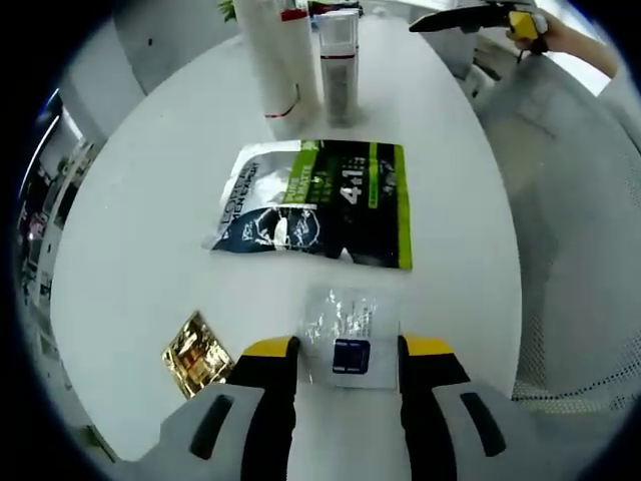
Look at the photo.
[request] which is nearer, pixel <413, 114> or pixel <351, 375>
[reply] Pixel <351, 375>.
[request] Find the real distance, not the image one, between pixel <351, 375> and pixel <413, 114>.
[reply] 26.5 cm.
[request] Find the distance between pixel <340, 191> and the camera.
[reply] 15.9 cm.
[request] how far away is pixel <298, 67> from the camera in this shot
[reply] 14.6 cm.
